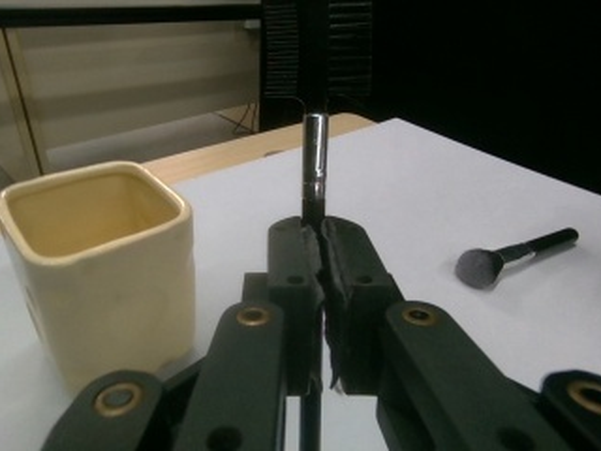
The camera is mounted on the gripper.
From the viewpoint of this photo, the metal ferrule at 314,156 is 12 cm away.
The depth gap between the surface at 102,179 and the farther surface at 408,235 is 18 cm.
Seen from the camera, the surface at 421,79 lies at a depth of 119 cm.
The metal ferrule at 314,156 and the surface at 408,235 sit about 32 cm from each other.
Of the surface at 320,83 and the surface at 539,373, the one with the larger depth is the surface at 539,373.
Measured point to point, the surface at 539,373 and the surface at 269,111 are 137 cm apart.
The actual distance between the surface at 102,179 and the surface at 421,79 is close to 113 cm.
